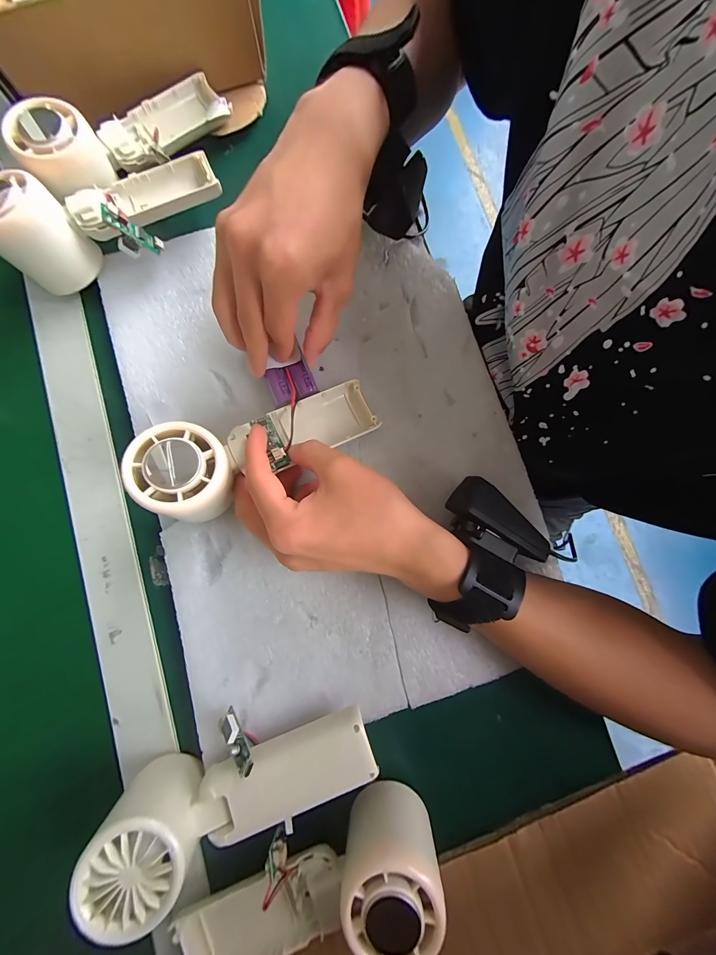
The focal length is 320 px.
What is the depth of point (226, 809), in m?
0.171
